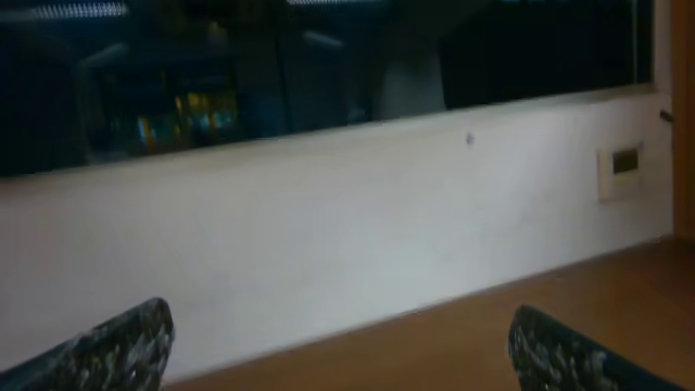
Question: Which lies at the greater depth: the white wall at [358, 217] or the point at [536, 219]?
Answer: The point at [536, 219], I'd say.

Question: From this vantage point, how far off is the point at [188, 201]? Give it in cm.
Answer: It's roughly 59.9 centimeters from the lens.

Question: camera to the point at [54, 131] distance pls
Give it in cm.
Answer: About 57.5 centimeters from the camera.

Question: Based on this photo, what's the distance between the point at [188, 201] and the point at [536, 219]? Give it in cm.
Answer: Close to 73.5 centimeters.

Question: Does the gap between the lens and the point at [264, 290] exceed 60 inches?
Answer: No.

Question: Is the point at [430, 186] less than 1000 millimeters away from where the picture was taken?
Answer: Yes.

